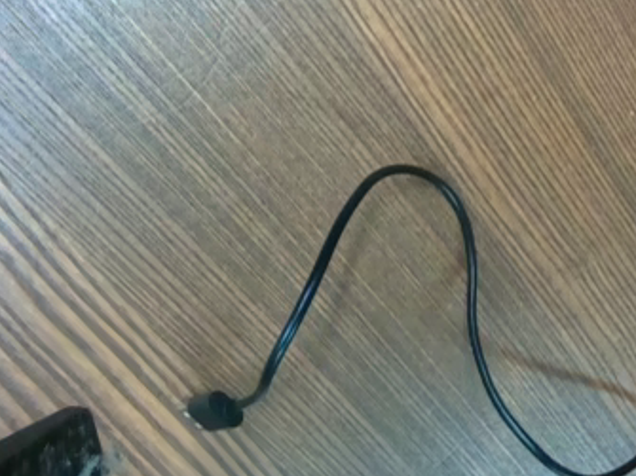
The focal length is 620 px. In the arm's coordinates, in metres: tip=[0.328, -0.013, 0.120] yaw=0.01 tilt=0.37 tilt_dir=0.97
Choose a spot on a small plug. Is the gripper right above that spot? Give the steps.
Small plug: at (215, 410)
Spot straight below the gripper: (320, 266)
Gap right in the image: about -0.040 m
Gap up in the image: about -0.053 m
Image right, in the arm's axes = (cos(yaw), sin(yaw)) = (cos(0.01), sin(0.01)) = (1.000, 0.010)
Image up, in the arm's axes = (-sin(yaw), cos(yaw)) = (-0.010, 1.000)
Move = gap right * image right + gap up * image up = -0.040 * (1.000, 0.010) + (-0.053) * (-0.010, 1.000) = (-0.039, -0.053) m
Target = tip + move = (0.328, -0.013) + (-0.039, -0.053) = (0.289, -0.066) m
Length of the move = sqrt((-0.039)^2 + (-0.053)^2) = 0.066 m
Lined up (within 0.02 m)? 0.066 >= 0.02, so no
